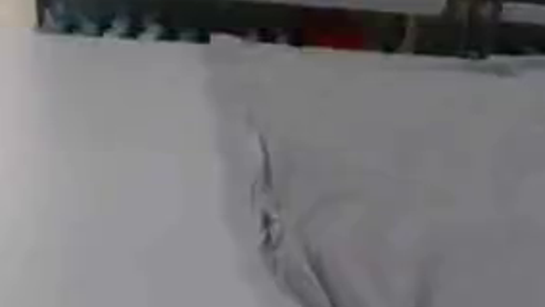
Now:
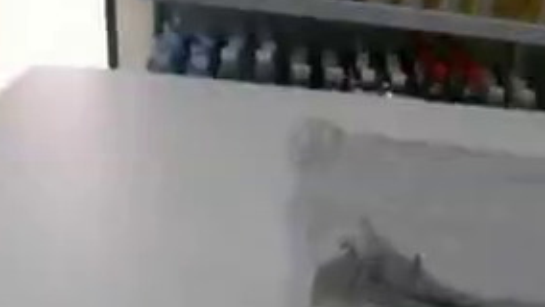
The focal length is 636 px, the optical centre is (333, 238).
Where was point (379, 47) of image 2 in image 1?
[267, 26]
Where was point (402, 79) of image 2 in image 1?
hidden
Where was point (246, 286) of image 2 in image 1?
[36, 212]
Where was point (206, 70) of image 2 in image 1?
hidden
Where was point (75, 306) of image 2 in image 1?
out of view
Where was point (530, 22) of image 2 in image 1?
out of view
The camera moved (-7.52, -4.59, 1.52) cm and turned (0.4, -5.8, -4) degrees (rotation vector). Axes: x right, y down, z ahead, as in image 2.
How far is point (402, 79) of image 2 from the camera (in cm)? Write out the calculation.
In image 1: hidden, so can't triangulate
Estimated depth ≈ 136.5 cm
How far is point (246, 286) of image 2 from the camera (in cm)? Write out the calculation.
In image 1: (36, 212)
Lens distortion: small
Corrected for the turn = (36, 212) rotated by (-0.4, 5.8, 4) degrees = (113, 200)
Parallax in x = 113 − 246 = -133 px
Pixels from centre = 113 − 333 = -220 px
Depth = (focal length × move right − pixels from centre × move ahead) ÷ parallax = (636 × (-7.52) − (-220) × 1.52) ÷ (-133) = (-4782.72 − (-334.4)) ÷ (-133) = -4448.32 ÷ (-133) = 33.4 cm
